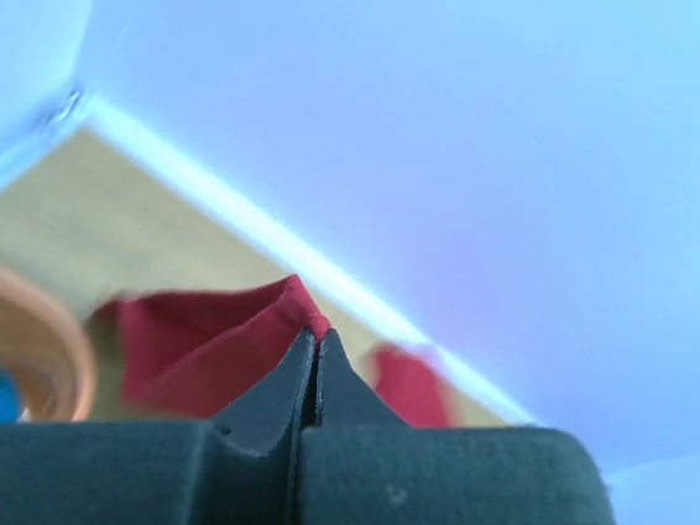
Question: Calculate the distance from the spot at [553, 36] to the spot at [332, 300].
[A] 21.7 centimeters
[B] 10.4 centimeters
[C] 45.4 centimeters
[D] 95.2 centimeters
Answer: [C] 45.4 centimeters

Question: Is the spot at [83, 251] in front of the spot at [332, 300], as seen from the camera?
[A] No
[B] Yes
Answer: [B] Yes

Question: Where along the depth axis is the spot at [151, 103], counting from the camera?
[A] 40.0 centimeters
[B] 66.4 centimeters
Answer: [B] 66.4 centimeters

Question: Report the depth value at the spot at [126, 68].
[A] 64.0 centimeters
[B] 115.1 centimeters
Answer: [A] 64.0 centimeters

